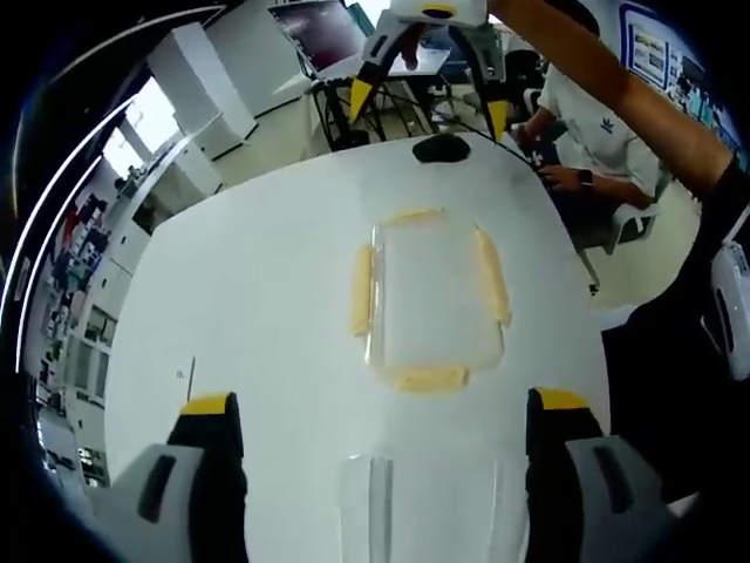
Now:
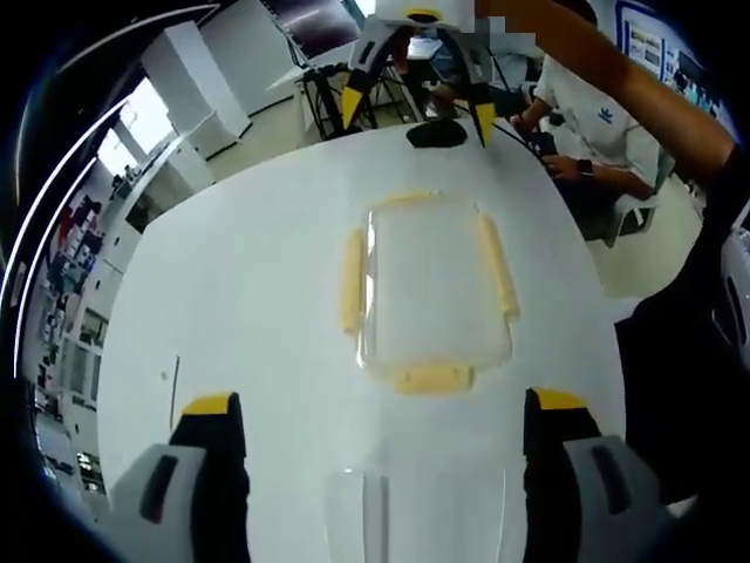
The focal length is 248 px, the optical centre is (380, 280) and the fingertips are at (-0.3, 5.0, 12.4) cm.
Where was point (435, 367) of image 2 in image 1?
[435, 369]
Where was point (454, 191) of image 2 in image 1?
[456, 207]
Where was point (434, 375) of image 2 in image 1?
[432, 376]
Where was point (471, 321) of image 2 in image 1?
[468, 329]
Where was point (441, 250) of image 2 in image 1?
[443, 263]
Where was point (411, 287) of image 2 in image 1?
[415, 297]
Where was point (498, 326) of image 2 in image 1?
[492, 333]
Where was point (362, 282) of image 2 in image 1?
[371, 292]
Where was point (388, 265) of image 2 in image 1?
[395, 276]
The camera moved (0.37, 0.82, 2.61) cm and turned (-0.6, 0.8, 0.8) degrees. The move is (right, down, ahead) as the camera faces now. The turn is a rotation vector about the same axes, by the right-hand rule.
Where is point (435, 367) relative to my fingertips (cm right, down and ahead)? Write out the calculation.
Same point in image 1: (435, 369)
Lens distortion: small
With the camera's turn undone = (435, 369) rotated by (0.6, -0.8, -0.8) degrees = (432, 365)
Shift in x = 432 - 435 = -3 px, too small to triangulate
Depth ~ 19.5 cm
Right of the camera ~ 4.6 cm
Down from the camera ~ 7.3 cm
From the fingertips = (right, down, depth) - fingertips = (4.6, 7.3, 19.5) - (-0.3, 5.0, 12.4) = (4.9, 2.3, 7.1) cm
Between the fingers? no
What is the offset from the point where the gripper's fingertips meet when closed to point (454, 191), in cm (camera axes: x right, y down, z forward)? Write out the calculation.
Same point in image 1: (456, 207)
Lens distortion: too large to triangulate
Depth ~ 29.2 cm
Right of the camera ~ 9.3 cm
Down from the camera ~ -11.3 cm
From the fingertips = (right, down, depth) - fingertips = (9.3, -11.3, 29.2) - (-0.3, 5.0, 12.4) = (9.6, -16.3, 16.8) cm
Between the fingers? no
